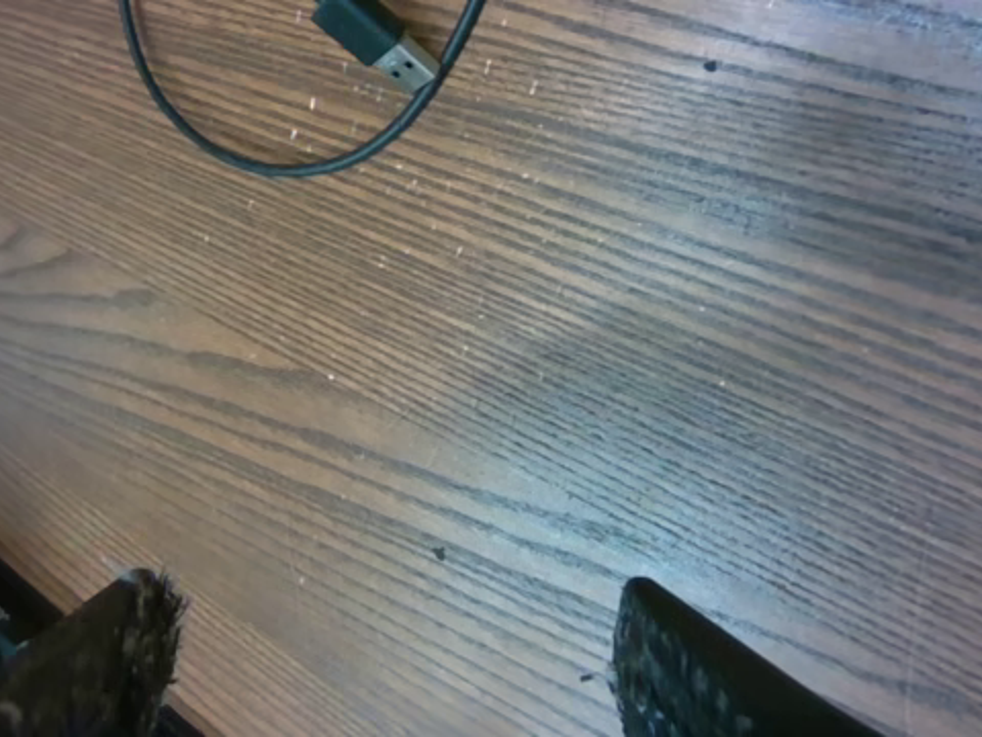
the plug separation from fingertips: 0.125 m.
